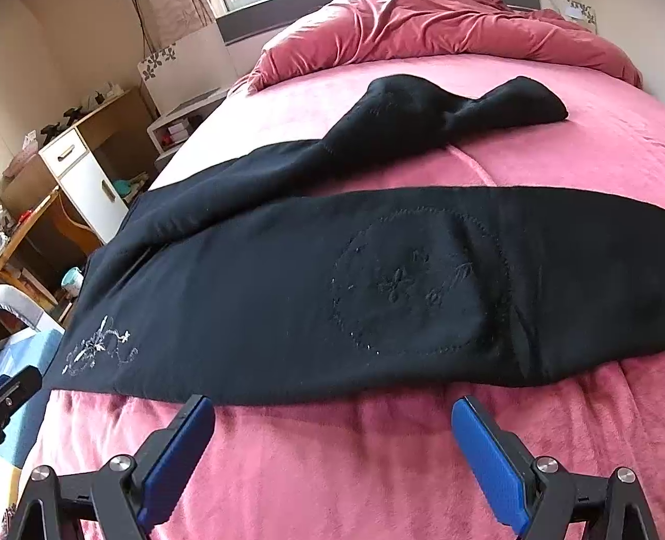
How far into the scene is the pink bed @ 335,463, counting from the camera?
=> 7.0 in.
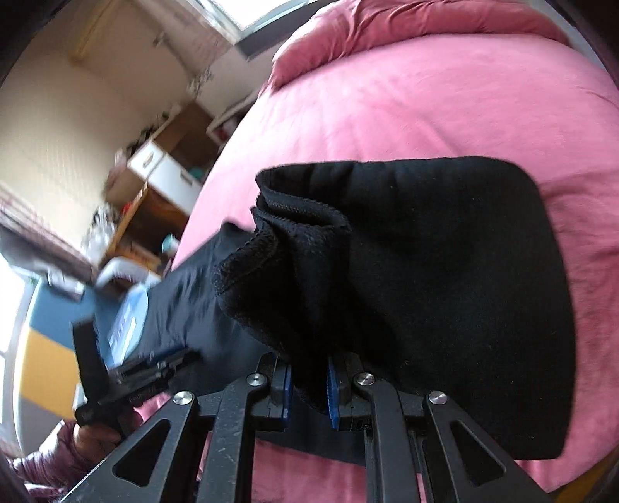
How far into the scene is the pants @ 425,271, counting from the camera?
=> 5.8 in.
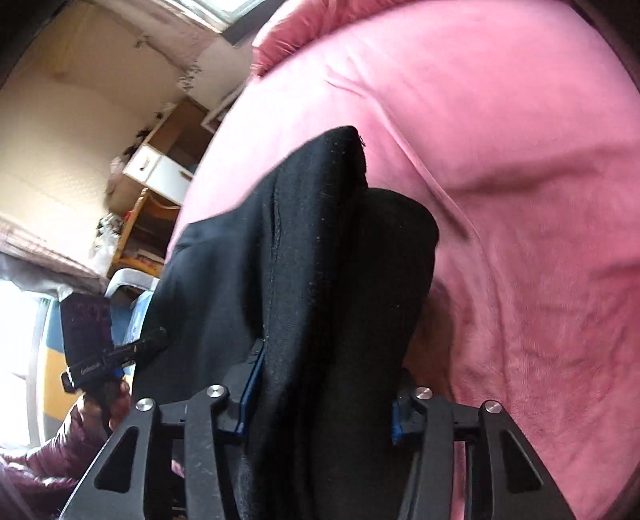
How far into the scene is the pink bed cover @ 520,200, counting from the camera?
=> 4.6 in.
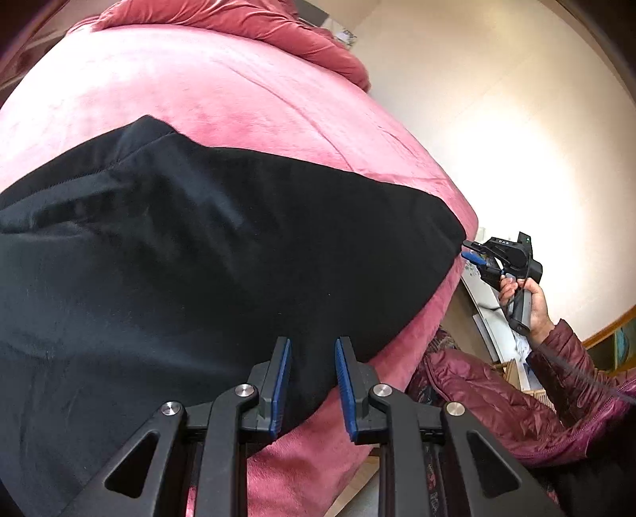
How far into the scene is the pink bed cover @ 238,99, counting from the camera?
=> 11.5 in.
